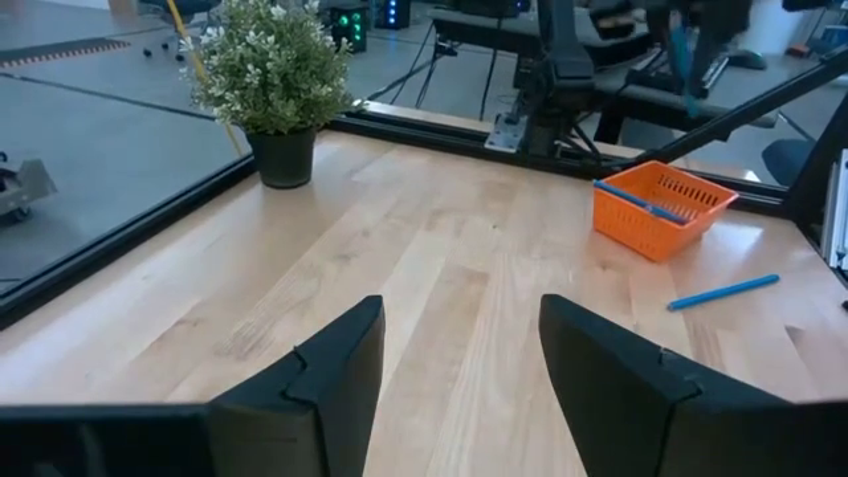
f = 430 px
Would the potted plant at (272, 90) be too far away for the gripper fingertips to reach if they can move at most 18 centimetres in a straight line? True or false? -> True
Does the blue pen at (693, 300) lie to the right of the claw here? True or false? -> True
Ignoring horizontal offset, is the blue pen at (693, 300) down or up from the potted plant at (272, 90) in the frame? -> Down
